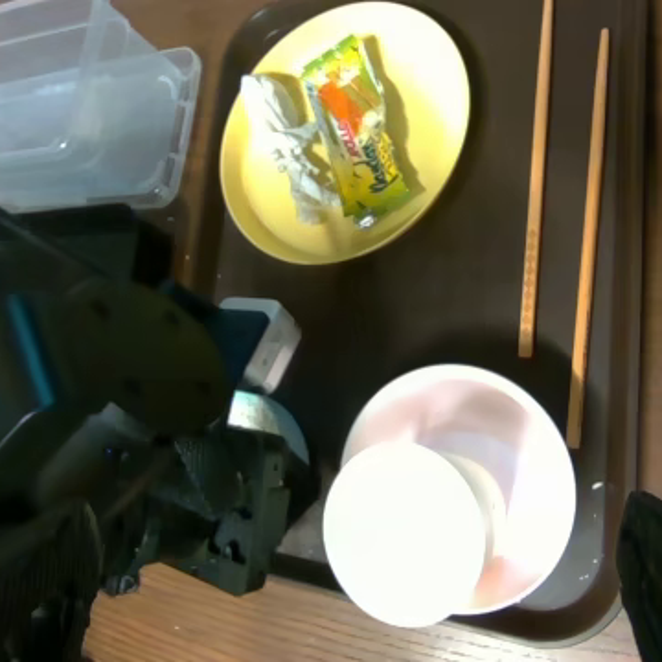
Prompt: what sideways move puts the gripper in line with the chopstick at 602,54?
Response: right by 14.4 centimeters

Prompt: Does the plate at 414,54 lie on the left-hand or right-hand side of the gripper?
Response: right

Prompt: wrist cam: the plate at 414,54 above or below the jaws' center line, how far
Response: up by 7.3 centimeters

